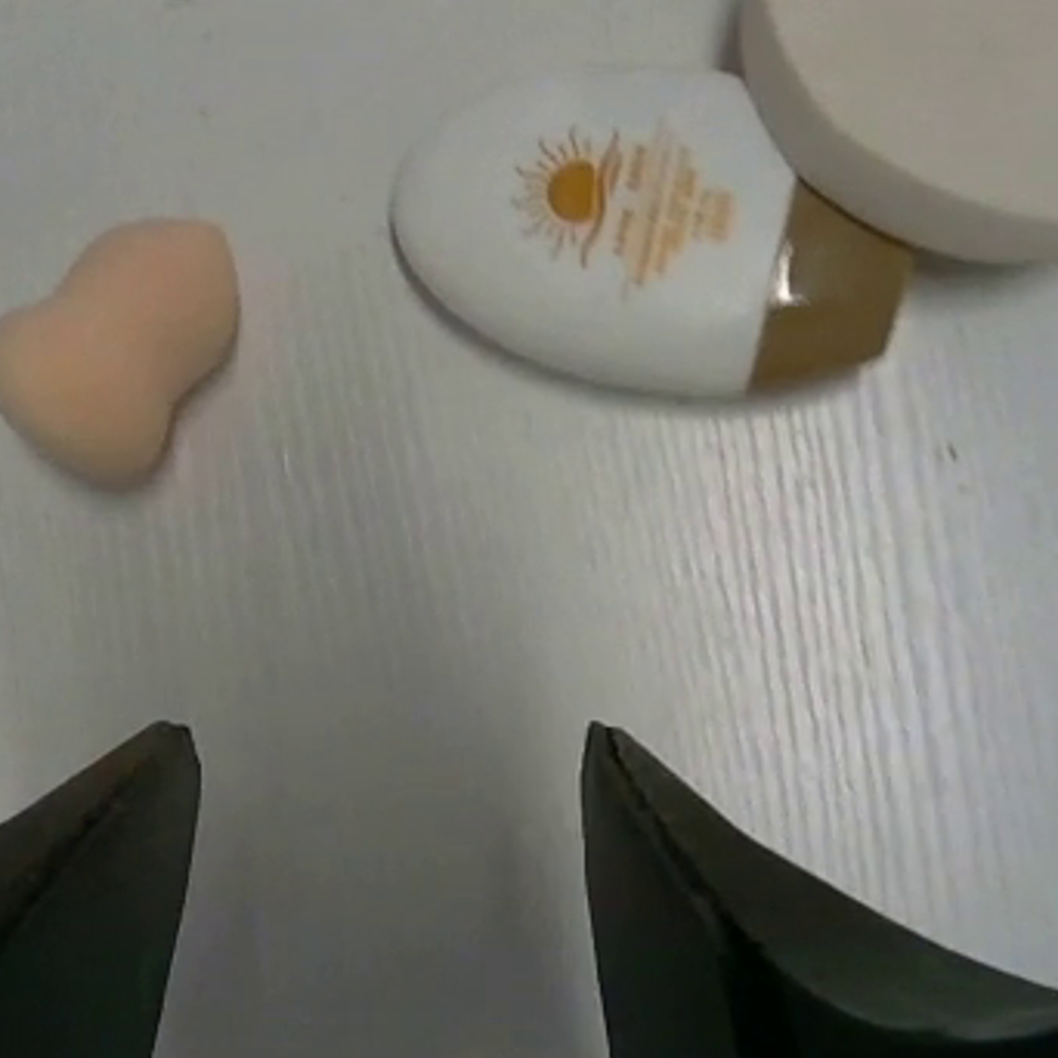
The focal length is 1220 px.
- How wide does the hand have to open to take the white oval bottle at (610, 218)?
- approx. 6 centimetres
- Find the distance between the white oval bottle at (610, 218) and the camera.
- approx. 22 centimetres
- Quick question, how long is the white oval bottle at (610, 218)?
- approx. 9 centimetres
